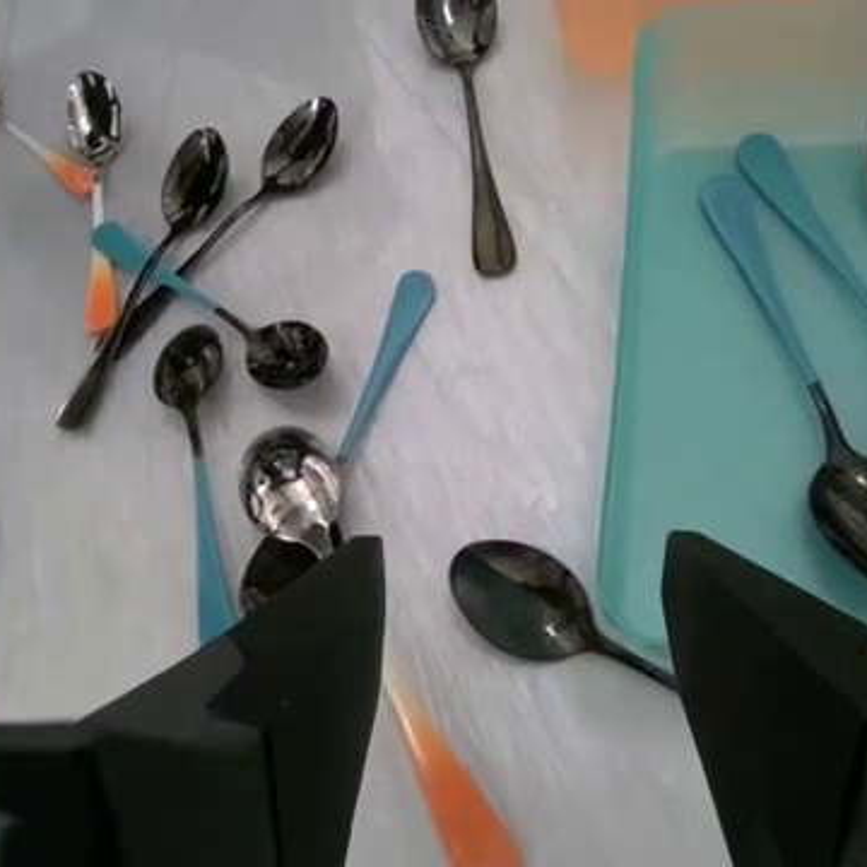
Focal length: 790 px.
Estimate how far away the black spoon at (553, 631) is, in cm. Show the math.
Physical size ≈ 3.1 cm
Endpoints: (526, 659), (587, 598)
Size in the image = √((587 − 526)² + (659 − 598)²) = 86 px
Distance from the camera = focal length × physical size ÷ size in the image = 790 × 3.1 ÷ 86 = 28.5 cm
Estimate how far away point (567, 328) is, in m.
0.34
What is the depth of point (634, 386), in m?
0.32
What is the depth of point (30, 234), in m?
0.43
